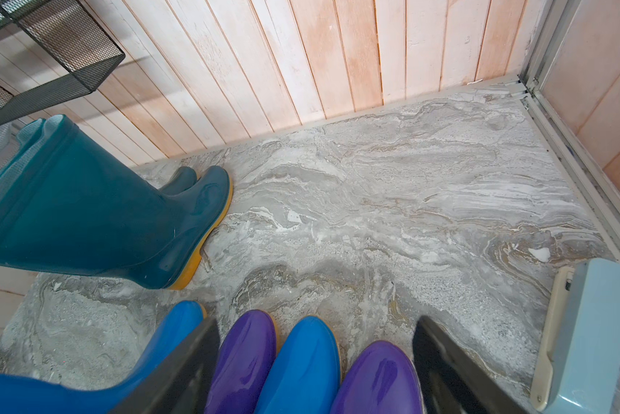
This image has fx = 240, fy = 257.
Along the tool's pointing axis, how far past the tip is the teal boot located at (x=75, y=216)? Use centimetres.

19.1 centimetres.

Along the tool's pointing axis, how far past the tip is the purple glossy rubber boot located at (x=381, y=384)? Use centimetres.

8.7 centimetres.

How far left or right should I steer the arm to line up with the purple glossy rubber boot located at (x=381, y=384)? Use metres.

Estimate: 0.067 metres right.

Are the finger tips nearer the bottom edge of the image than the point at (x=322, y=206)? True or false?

True.

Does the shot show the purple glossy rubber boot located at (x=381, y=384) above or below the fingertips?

The purple glossy rubber boot located at (x=381, y=384) appears below the fingertips in the shot.

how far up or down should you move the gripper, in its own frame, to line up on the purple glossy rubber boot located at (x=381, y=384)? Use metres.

Shift 0.201 metres down.

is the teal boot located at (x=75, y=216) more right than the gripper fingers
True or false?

False

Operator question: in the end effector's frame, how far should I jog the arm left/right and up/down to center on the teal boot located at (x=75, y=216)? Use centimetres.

The gripper should go 30.0 centimetres left and 7.2 centimetres down.

